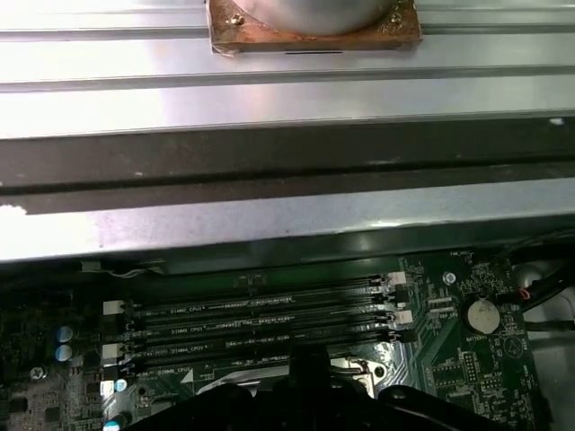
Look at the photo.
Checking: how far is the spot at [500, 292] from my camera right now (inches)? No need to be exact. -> Maybe 9 in.
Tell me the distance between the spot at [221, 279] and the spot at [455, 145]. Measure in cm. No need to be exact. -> Somewhere around 16 cm.
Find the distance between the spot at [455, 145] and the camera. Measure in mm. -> Approximately 62 mm.
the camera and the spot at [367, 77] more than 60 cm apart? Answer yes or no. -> no
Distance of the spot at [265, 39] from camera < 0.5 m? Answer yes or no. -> yes
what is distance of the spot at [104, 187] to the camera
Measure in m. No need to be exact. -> That's 0.05 m.
